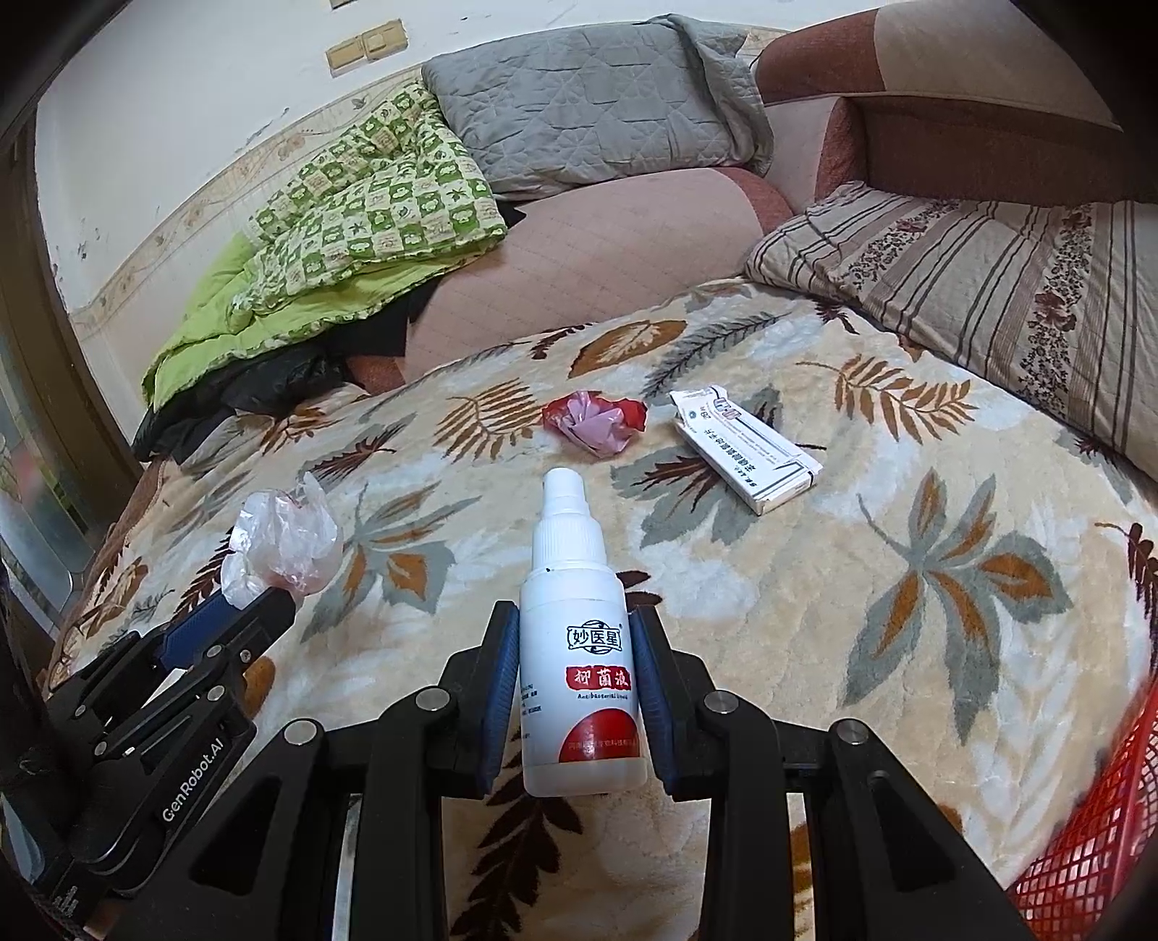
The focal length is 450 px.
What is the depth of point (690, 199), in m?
0.58
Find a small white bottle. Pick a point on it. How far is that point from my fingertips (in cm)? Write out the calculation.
Where the fingertips would meet: pixel (575, 623), depth: about 12.9 cm
Small white bottle: pixel (577, 668), depth: about 9.7 cm
Forward = object depth - fingertip depth = 9.7 - 12.9 = -3.2 cm
Right of the fingertips: about 0.0 cm
Down from the fingertips: about 0.2 cm
Straight-line distance = sqrt(forward^2 + right^2 + down^2) = sqrt((-3.2)^2 + 0.0^2 + 0.2^2) = 3.2 cm
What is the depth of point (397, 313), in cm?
58.7
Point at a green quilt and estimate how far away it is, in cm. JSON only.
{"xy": [391, 207], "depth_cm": 51.3}
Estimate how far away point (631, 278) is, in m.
0.60
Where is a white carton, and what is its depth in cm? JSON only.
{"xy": [766, 468], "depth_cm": 25.2}
